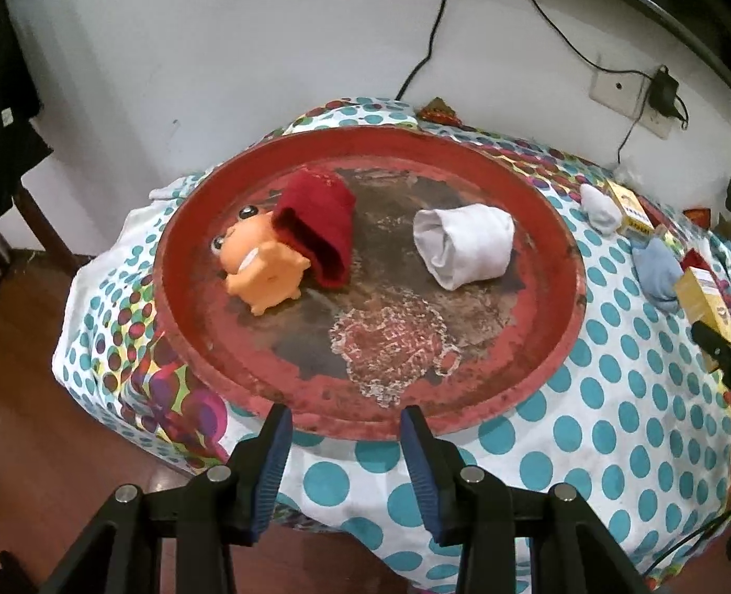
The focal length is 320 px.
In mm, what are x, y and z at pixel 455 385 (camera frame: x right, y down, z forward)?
(55, 52, 182)

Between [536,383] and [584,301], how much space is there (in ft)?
0.26

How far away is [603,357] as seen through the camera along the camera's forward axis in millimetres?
197

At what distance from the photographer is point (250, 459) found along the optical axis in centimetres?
7.7

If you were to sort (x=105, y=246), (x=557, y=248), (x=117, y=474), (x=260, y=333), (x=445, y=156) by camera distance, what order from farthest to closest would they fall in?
(x=105, y=246), (x=117, y=474), (x=445, y=156), (x=557, y=248), (x=260, y=333)

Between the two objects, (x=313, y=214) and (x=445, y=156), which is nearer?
(x=313, y=214)

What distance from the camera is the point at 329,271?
0.701ft

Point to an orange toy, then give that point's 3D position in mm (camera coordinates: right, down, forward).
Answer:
[264, 274], at (-59, -14, 183)

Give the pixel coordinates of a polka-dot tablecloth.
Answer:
(612, 436)

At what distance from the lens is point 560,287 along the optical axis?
8.26 inches

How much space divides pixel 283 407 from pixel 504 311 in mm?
174

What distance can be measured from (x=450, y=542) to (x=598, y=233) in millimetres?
366

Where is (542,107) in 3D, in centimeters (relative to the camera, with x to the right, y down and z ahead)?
(27.4, -29.8, 37.6)

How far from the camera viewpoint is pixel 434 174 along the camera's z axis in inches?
12.95

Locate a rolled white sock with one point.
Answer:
[465, 245]

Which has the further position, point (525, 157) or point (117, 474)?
point (117, 474)

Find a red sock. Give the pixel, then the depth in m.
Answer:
[319,227], 0.194 m

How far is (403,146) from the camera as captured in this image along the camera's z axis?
1.097 feet

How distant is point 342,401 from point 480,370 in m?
0.09

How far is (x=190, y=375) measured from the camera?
18.0cm

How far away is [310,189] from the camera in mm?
208

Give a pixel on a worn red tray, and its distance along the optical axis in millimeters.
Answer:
[533,384], 143 millimeters
